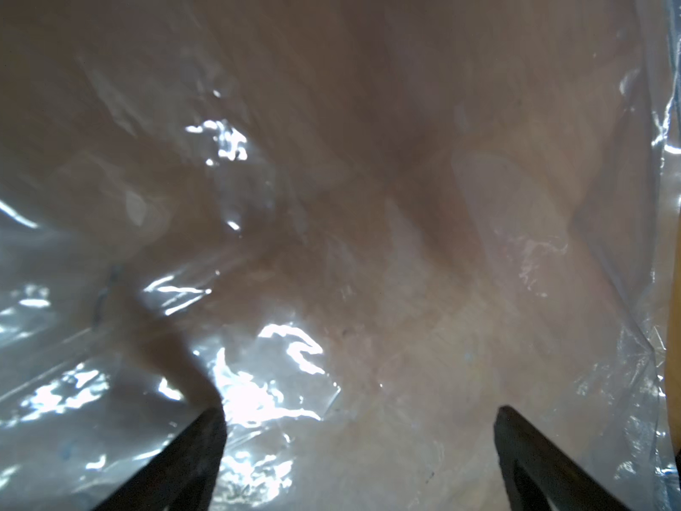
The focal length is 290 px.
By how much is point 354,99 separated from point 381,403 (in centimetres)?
11.8

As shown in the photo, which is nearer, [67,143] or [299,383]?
[67,143]

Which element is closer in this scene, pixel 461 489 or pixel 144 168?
pixel 144 168

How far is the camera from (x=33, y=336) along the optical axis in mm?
73

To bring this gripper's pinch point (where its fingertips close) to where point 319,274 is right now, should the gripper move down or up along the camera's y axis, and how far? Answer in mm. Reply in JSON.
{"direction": "up", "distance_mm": 44}

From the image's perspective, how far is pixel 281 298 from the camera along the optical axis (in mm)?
98

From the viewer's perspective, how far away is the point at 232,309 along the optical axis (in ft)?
0.303

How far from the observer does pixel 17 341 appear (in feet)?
0.238

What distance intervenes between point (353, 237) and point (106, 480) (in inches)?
4.13

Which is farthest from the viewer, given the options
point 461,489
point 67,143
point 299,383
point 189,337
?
point 461,489

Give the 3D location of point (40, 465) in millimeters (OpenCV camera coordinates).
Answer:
(-83, 54, 81)

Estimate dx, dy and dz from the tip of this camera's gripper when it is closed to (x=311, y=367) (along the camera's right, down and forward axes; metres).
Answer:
(-0.013, -0.010, 0.015)

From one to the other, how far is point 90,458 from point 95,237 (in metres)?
0.062

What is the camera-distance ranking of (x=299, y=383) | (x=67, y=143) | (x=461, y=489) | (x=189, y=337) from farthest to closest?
(x=461, y=489) > (x=299, y=383) > (x=189, y=337) > (x=67, y=143)

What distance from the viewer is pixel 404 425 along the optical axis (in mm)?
141

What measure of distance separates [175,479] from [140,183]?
0.228 feet

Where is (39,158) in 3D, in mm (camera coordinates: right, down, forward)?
(-67, -20, 65)

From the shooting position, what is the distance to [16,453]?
78 mm

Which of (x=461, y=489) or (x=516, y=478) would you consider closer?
(x=516, y=478)

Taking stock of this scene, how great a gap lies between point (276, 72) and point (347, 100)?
23mm

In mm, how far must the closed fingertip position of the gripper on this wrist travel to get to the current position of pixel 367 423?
42

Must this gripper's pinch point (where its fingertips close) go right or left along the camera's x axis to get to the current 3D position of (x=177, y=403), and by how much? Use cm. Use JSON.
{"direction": "left", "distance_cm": 5.4}

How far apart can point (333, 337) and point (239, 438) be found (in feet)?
0.155

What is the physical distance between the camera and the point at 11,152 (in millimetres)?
63

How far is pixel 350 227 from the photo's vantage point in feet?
0.337

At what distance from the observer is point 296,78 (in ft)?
0.272

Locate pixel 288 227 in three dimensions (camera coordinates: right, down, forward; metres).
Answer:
(-0.017, -0.009, 0.093)
